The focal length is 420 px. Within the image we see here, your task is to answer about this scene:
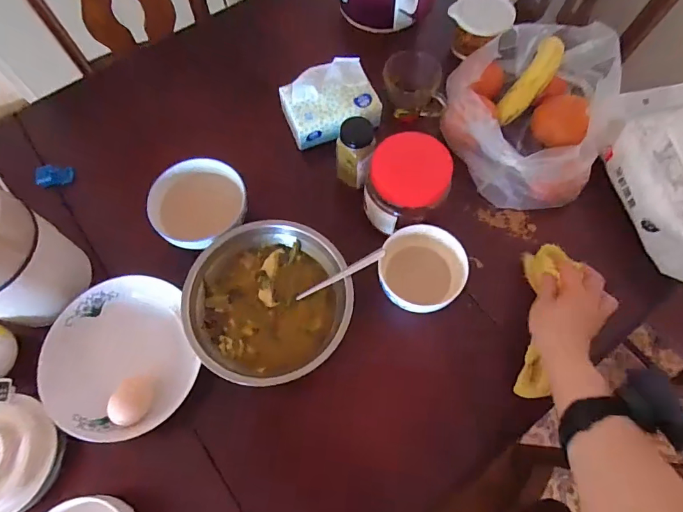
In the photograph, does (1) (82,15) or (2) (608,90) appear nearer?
(2) (608,90)

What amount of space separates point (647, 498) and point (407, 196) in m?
0.36

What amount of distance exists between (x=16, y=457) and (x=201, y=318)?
0.23 meters

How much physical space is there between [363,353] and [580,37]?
56.2 centimetres

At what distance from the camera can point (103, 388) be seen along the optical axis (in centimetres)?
51.0

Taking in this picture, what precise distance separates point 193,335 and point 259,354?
7.9 centimetres

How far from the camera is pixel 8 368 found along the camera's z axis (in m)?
0.51

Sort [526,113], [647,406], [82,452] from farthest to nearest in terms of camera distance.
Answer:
1. [526,113]
2. [82,452]
3. [647,406]

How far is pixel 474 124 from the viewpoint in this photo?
57.2 cm

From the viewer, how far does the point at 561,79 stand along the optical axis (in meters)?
0.65

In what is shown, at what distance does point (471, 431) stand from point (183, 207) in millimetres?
485

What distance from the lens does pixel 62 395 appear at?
489 mm

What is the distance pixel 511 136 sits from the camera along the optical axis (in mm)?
663

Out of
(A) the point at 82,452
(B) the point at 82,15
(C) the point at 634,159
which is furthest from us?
(B) the point at 82,15

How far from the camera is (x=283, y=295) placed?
1.721 feet

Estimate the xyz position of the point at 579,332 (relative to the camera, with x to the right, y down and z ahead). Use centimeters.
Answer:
(25.9, 8.4, 46.1)

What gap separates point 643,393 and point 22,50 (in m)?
2.02

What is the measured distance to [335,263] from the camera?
51.6cm

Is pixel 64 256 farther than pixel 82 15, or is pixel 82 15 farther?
pixel 82 15

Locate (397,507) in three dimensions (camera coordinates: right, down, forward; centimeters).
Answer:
(6.9, 30.8, 52.0)

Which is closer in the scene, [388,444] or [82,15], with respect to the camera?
[388,444]

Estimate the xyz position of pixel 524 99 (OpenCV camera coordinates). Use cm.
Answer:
(27.0, -23.2, 62.6)

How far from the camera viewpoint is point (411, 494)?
20.72 inches
